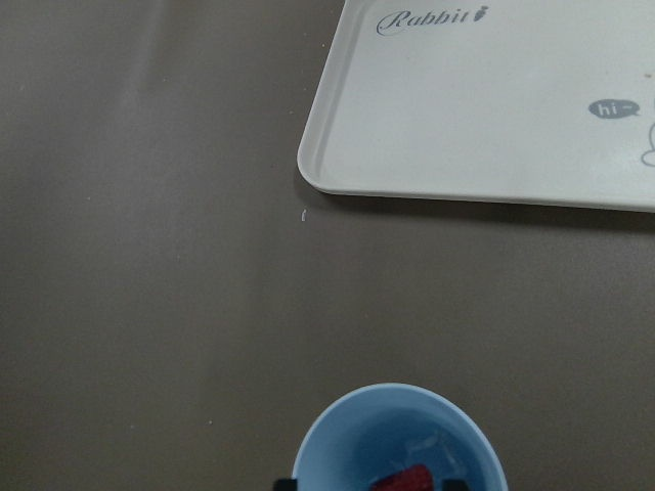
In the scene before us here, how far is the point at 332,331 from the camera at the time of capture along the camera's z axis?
0.948 ft

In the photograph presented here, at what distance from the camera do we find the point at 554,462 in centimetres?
22.8

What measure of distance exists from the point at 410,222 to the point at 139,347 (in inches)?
7.93

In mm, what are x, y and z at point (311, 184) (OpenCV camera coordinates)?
(-12, -42, 332)

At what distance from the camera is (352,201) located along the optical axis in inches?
12.88

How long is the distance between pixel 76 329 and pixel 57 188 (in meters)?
0.15

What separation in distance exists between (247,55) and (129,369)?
0.936 feet

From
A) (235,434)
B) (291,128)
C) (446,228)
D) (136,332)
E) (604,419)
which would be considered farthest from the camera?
(291,128)

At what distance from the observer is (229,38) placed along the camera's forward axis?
0.45 metres

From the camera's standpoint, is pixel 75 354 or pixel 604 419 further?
pixel 75 354

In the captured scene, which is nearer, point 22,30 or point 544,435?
point 544,435

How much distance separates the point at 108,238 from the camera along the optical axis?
1.232ft

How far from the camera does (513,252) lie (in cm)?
27.9

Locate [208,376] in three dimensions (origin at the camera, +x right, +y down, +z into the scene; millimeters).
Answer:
(-76, 84, 298)

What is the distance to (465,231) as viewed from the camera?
11.57 inches

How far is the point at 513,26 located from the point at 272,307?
0.27 m

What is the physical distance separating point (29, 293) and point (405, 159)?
12.21 inches

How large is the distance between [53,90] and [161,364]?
34.7 centimetres

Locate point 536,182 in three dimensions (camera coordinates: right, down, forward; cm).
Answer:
(12.9, -3.8, 29.4)

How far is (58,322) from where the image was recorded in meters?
0.35

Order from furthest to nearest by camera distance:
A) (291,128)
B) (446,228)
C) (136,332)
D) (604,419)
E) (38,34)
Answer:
(38,34) > (291,128) > (136,332) > (446,228) > (604,419)

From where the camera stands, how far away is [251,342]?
0.30 meters

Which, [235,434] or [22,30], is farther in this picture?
[22,30]
